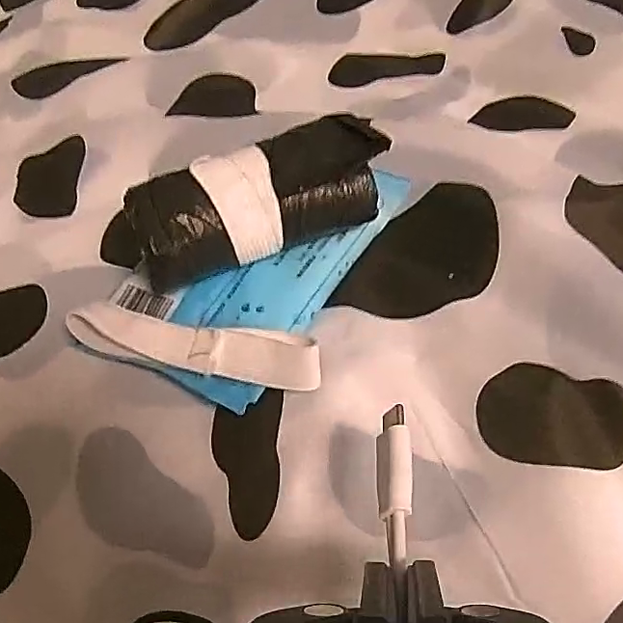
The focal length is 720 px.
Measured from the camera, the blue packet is 252 millimetres away.
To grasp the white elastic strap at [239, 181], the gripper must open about 21 millimetres.
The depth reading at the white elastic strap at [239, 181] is 234 millimetres.
